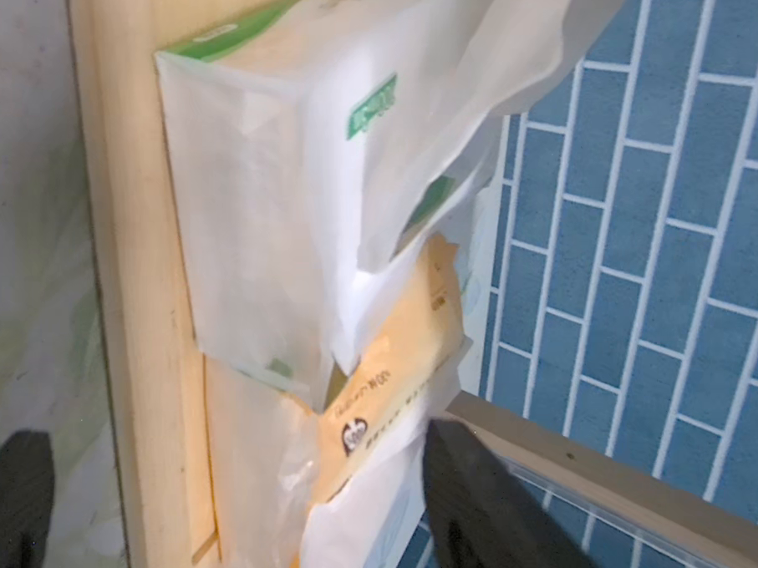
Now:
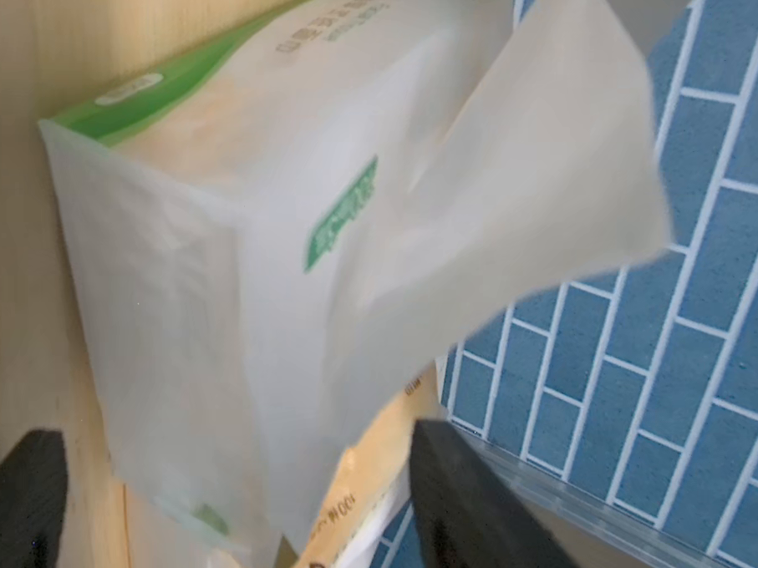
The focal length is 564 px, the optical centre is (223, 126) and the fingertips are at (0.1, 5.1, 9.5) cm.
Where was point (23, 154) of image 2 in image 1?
[144, 78]
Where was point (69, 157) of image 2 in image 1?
[177, 76]
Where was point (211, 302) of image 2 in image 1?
[282, 164]
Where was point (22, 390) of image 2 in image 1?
[138, 258]
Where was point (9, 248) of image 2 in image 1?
[132, 147]
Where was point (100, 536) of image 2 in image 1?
[186, 400]
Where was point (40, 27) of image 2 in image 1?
out of view
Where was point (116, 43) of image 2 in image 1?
[202, 3]
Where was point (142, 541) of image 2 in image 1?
[220, 406]
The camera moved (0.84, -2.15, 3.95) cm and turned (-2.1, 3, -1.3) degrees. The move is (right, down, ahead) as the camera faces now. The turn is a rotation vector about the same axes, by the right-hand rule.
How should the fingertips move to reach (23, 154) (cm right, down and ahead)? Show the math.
Match in image 1: (144, 78)
Lens distortion: small
With the camera's turn undone = (144, 78) rotated by (2.1, -3, 1.3) degrees = (115, 54)
Disparity in y = 54 - 154 = -100 px
Pixels from centre = 54 - 126 = -72 px
Depth = (focal length * move down - pixels from centre * move ahead) / disparity = (564 * (-2.15) - (-72) * 3.95) / (-100) = (-1212.6 - (-284.4)) / (-100) = -928.2 / (-100) = 9.3 cm
Right of the camera = (x - centre x) * depth / focal length = (23 - 223) * 9.3 / 564 = -3.3 cm
Down from the camera = (y - centre y) * depth / focal length = (154 - 126) * 9.3 / 564 = 0.5 cm
Offset = (right, down, depth) - fingertips = (-3.3, 0.5, 9.3) - (0.1, 5.1, 9.5) = (-3.4, -4.6, -0.2) cm
If I closed now, would that point be between the fingertips? no
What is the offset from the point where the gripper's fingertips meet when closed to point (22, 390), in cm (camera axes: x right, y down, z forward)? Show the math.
Match in image 1: (138, 258)
Lens distortion: small
With the camera's turn undone = (138, 258) rotated by (2.1, -3, 1.3) degrees = (106, 235)
Disparity in y = 235 - 390 = -155 px
Pixels from centre = 235 - 126 = 109 px
Depth = (focal length * move down - pixels from centre * move ahead) / disparity = (564 * (-2.15) - 109 * 3.95) / (-155) = (-1212.6 - 430.55) / (-155) = -1643.15 / (-155) = 10.6 cm
Right of the camera: about -3.8 cm
Down from the camera: about 4.6 cm
Offset = (right, down, depth) - fingertips = (-3.8, 4.6, 10.6) - (0.1, 5.1, 9.5) = (-3.9, -0.5, 1.1) cm
If I closed now, would that point be between the fingertips? maybe
